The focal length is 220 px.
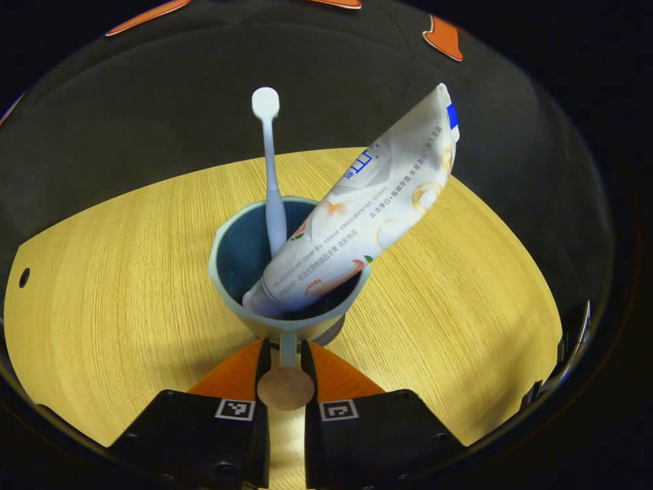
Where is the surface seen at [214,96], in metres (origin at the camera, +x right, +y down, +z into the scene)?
(-0.158, -0.271, 0.231)

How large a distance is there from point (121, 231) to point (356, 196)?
35.2 cm

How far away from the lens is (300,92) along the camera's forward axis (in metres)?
0.290

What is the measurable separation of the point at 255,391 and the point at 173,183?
396mm

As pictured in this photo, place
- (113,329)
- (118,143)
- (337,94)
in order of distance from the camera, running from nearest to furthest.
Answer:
(113,329), (118,143), (337,94)

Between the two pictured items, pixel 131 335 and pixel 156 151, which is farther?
pixel 156 151

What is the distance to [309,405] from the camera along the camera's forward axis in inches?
2.80

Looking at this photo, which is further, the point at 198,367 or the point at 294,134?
the point at 294,134

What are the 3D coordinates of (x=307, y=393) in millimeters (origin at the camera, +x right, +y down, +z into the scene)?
(-5, 77, 78)

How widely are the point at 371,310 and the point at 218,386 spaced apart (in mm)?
183

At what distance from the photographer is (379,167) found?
8.9 centimetres

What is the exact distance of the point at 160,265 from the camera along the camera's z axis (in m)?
0.209

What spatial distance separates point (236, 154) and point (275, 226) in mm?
321

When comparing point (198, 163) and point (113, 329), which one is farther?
point (198, 163)

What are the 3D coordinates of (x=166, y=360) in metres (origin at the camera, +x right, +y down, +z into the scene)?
(-0.152, 0.133, 0.143)

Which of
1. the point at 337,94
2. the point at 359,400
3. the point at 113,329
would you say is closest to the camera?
the point at 359,400

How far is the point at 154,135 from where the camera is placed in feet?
0.766

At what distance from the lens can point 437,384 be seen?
17.2 centimetres

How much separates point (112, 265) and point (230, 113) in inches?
12.98

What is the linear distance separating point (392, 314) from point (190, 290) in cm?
22.6

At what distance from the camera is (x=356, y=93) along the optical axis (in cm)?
33.2

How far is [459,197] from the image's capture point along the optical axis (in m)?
0.414

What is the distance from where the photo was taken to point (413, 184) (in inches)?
3.33
